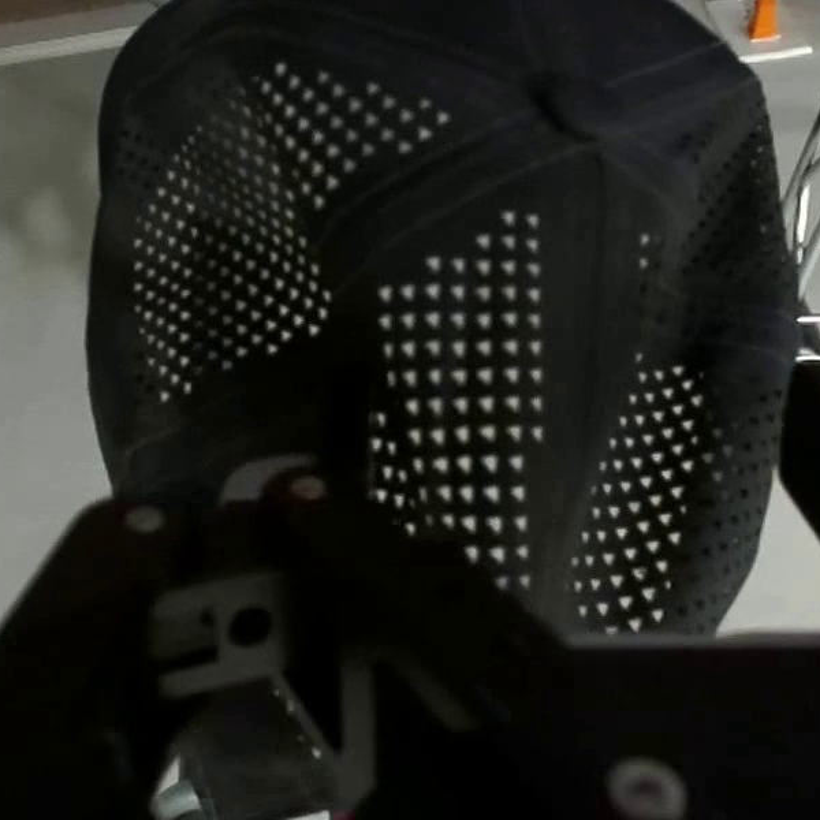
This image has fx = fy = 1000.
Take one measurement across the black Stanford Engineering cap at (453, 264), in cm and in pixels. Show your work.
Physical size ≈ 14.6 cm
Edges: (101, 198), (795, 328)
Apparent size = √((795 - 101)² + (328 - 198)²) = 706 px
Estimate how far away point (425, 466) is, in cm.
15.2
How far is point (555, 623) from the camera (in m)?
0.156
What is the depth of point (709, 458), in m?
0.184
